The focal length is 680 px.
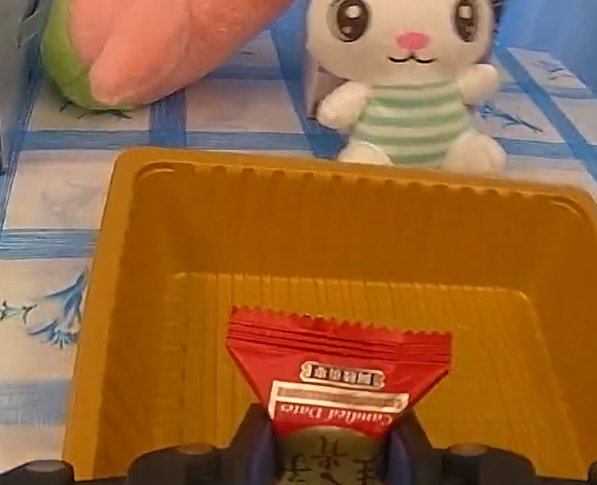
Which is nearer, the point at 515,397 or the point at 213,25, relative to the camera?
the point at 515,397

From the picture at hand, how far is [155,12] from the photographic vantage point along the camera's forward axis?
0.442 m

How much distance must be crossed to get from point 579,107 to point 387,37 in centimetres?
32.0

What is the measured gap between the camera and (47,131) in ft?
1.567

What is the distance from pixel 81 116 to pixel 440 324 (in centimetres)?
30.9

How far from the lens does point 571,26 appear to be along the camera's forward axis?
0.724m

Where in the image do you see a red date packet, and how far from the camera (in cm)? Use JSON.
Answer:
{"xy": [337, 408], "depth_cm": 14.2}

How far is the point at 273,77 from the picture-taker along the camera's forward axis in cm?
58.2

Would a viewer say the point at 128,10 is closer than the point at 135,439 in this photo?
No

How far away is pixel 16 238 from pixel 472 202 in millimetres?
271

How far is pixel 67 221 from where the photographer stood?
1.339ft

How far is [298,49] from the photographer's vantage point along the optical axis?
625mm

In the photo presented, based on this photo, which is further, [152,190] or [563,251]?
[563,251]

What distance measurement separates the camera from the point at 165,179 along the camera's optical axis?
352 millimetres

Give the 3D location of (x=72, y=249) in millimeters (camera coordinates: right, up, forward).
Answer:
(-135, -4, 391)

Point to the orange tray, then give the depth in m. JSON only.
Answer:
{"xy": [353, 226], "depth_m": 0.378}

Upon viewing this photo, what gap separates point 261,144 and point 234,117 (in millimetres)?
41

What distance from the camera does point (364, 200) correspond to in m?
0.370

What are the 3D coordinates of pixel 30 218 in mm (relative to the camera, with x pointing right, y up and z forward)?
(-168, 16, 404)
